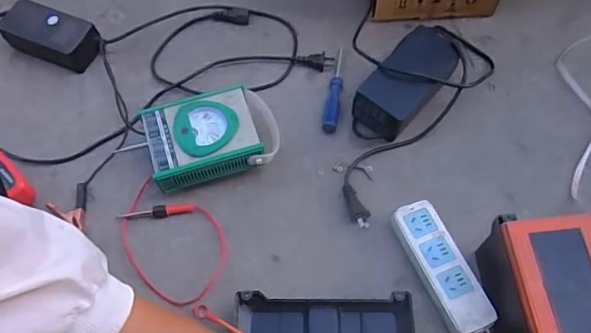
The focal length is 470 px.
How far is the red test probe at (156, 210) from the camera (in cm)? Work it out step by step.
Opposite edges: (119, 218), (194, 205)
True span across the view ≈ 10.2 cm
Span in pixels = √((194 - 119)² + (218 - 205)²) = 76 px
Distance from the camera = focal length · true span / span in pixels = 470 · 10.2 / 76 = 63.1 cm
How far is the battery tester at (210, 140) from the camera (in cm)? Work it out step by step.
Opposite edges: (148, 154), (274, 119)
True span across the view ≈ 17.8 cm
Span in pixels = √((274 - 148)² + (154 - 119)²) = 131 px
Distance from the camera = focal length · true span / span in pixels = 470 · 17.8 / 131 = 63.9 cm
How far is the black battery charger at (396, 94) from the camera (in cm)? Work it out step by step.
Opposite edges: (445, 34), (356, 133)
True span across the view ≈ 18.9 cm
Span in pixels = √((445 - 356)² + (133 - 34)²) = 133 px
Distance from the camera = focal length · true span / span in pixels = 470 · 18.9 / 133 = 66.8 cm
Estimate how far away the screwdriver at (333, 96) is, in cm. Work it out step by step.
Opposite edges: (342, 48), (327, 134)
True span across the view ≈ 13.0 cm
Span in pixels = √((342 - 327)² + (134 - 48)²) = 87 px
Distance from the camera = focal length · true span / span in pixels = 470 · 13.0 / 87 = 70.2 cm
